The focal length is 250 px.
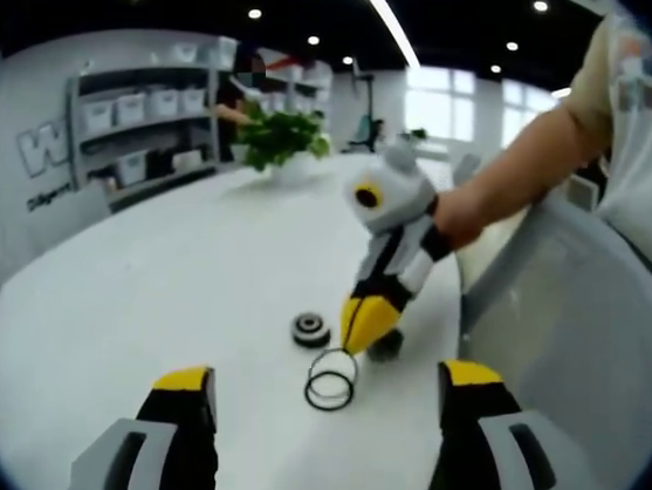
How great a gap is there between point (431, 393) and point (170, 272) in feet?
1.44

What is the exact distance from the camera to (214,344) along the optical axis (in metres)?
0.25

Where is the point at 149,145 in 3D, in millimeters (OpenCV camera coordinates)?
(-1841, -1058, 1975)

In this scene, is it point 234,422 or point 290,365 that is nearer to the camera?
point 234,422

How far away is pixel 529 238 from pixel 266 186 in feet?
2.79

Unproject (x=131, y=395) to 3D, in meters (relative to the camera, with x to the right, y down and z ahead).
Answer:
(-0.206, 0.159, 0.166)

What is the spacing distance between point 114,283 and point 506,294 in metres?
0.65

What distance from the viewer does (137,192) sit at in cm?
194.8

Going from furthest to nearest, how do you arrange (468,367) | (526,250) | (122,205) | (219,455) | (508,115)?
(508,115), (122,205), (526,250), (219,455), (468,367)

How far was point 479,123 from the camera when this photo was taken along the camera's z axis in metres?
3.78

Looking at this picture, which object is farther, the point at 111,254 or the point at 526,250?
the point at 111,254

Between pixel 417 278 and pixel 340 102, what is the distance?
5320 mm

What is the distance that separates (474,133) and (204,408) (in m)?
5.36

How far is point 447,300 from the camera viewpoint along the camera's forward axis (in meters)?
0.31

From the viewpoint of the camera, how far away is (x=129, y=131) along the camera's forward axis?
5.549 ft

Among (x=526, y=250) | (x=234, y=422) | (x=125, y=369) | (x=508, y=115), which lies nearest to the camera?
(x=234, y=422)

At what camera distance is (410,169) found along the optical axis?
21.1 cm

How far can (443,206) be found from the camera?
228 millimetres

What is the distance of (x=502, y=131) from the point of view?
142.24 inches

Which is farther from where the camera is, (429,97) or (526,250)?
(429,97)

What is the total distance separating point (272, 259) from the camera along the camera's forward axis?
42.2 centimetres

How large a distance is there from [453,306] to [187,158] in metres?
2.60

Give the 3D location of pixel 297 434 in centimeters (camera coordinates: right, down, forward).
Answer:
(-2.2, 15.8, 16.3)
